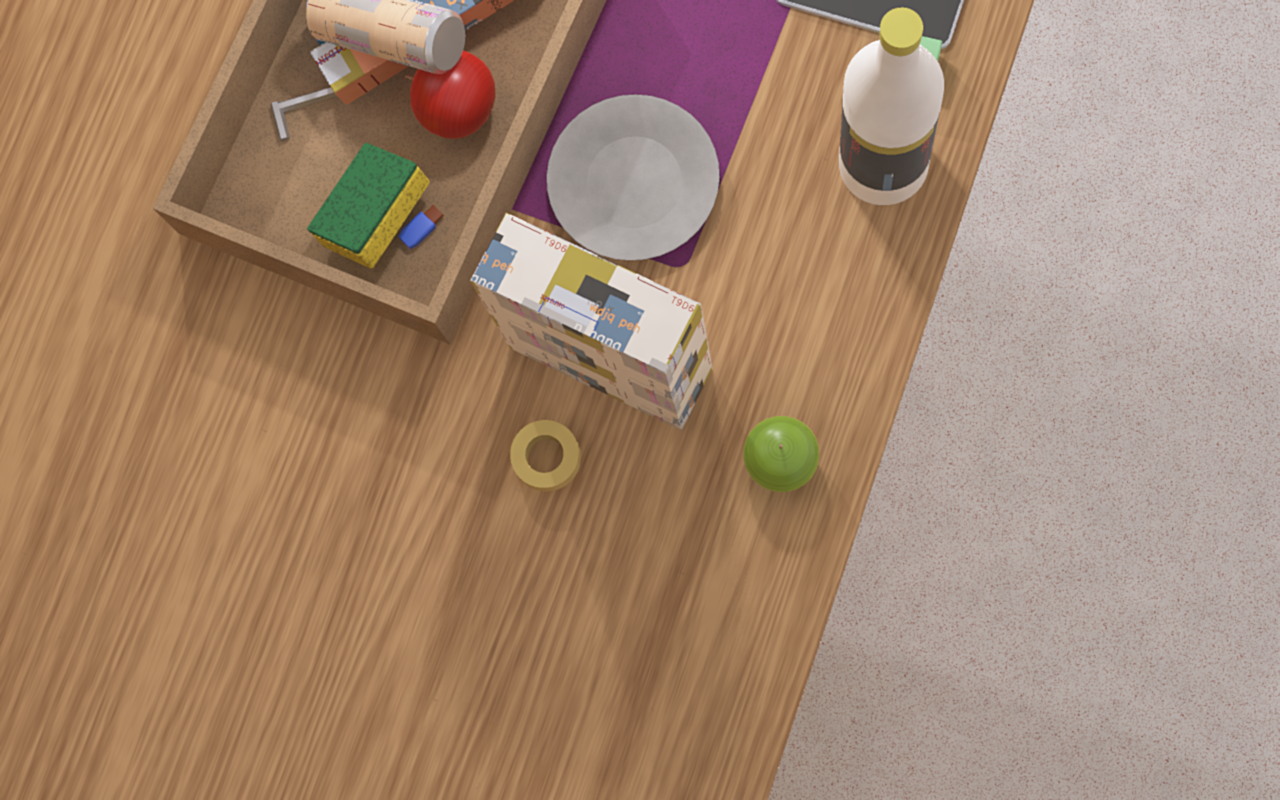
the spot at (317, 187) observed depth: 1.78 m
viewer distance to the box seen at (595, 320): 1.52 m
measured distance the box seen at (595, 320) to the bottle seen at (890, 112): 0.27 m
measured depth of the sponge seen at (368, 205): 1.73 m
